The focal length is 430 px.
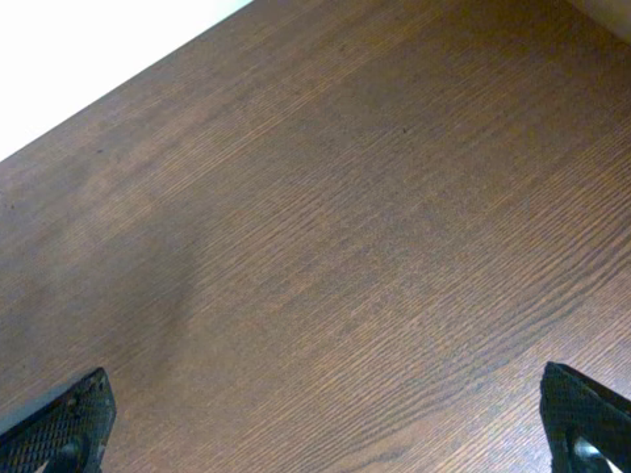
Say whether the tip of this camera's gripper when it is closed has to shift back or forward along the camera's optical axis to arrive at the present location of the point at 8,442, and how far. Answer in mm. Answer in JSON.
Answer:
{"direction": "back", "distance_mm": 29}

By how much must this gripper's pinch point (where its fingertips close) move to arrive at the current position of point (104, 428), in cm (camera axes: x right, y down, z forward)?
(-4.6, 0.8, -0.2)

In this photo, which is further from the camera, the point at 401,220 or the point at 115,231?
the point at 115,231

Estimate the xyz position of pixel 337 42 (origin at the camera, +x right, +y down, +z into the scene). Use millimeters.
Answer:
(21, -190, 416)

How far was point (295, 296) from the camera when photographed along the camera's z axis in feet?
1.088

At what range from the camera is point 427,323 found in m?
0.312

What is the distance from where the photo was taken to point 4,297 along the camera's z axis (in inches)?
14.30

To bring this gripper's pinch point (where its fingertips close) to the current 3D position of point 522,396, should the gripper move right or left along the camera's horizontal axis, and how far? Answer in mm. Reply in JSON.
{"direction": "right", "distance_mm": 141}

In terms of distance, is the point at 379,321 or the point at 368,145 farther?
the point at 368,145

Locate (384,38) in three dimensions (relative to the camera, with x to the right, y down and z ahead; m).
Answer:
(0.067, -0.192, 0.411)

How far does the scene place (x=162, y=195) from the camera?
0.379 metres

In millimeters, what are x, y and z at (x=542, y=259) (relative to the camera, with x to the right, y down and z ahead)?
(170, 17, 318)

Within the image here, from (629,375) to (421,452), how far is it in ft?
0.490

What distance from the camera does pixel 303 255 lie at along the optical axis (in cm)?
34.3

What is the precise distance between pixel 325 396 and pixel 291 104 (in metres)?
0.256

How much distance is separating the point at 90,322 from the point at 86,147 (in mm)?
172

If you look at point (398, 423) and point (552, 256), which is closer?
point (398, 423)

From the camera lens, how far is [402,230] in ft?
1.114

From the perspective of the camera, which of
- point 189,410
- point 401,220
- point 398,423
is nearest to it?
point 398,423

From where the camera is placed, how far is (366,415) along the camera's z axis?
0.295 m

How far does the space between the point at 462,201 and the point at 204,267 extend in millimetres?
215

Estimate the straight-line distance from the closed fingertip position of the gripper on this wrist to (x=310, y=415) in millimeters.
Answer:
225

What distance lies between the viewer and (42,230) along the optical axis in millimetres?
382

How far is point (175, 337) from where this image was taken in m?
0.332

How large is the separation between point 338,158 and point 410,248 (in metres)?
0.102

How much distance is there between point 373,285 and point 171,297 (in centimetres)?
16.2

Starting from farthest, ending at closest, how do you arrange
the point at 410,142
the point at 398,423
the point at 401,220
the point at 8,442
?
the point at 410,142, the point at 401,220, the point at 398,423, the point at 8,442
